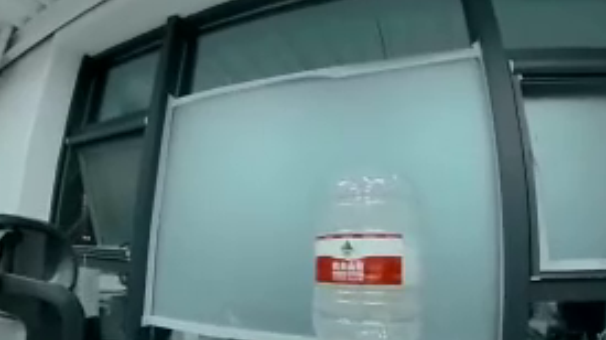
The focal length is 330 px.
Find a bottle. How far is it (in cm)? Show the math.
Pixel: (369, 268)
Endpoints: (316, 277), (417, 277)
Size in pixels = 417 - 316 = 101 px
Physical size ≈ 20.2 cm
Depth = focal length · physical size / size in pixels = 330 · 20.2 / 101 = 66.0 cm
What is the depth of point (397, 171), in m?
1.232
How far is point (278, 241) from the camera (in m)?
1.387
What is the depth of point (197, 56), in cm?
187.8
